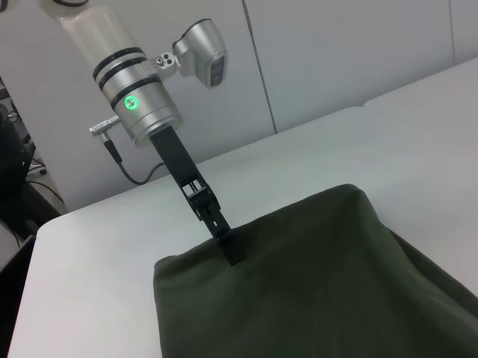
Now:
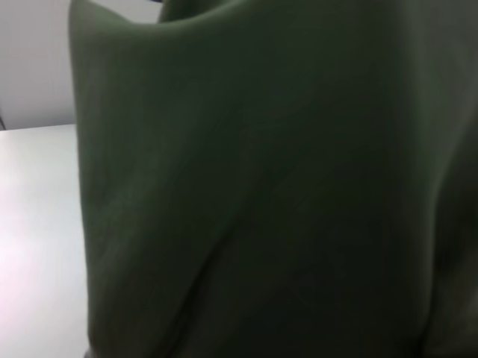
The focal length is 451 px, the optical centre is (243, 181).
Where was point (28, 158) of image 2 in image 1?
[90, 238]
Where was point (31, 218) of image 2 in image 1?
[102, 297]
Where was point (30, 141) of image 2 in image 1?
[88, 220]
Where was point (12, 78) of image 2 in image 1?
[62, 169]
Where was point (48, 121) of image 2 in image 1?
[100, 195]
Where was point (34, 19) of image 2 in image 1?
[67, 117]
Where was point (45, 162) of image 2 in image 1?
[104, 240]
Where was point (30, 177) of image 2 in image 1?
[95, 257]
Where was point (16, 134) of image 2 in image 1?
[77, 216]
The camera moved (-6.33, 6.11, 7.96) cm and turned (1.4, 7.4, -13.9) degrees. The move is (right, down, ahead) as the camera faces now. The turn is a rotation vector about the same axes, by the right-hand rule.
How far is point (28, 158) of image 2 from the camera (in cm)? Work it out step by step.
In image 1: (90, 238)
Lens distortion: small
Without the rotation = (90, 238) rotated by (-1.4, -7.4, 13.9) degrees = (10, 205)
Parallax in y = 205 − 158 = 47 px
Pixels from centre = 205 − 181 = 24 px
Depth = (focal length × move down − pixels from centre × move ahead) / parallax = (451 × 6.11 − 24 × 7.96) / 47 = (2755.61 − 191.04) / 47 = 2564.57 / 47 = 54.6 cm
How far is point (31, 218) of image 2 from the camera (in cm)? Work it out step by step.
In image 1: (102, 297)
Lens distortion: small
Without the rotation = (102, 297) rotated by (-1.4, -7.4, 13.9) degrees = (7, 268)
Parallax in y = 268 − 218 = 50 px
Pixels from centre = 268 − 181 = 87 px
Depth = (focal length × move down − pixels from centre × move ahead) / parallax = (451 × 6.11 − 87 × 7.96) / 50 = (2755.61 − 692.52) / 50 = 2063.09 / 50 = 41.3 cm
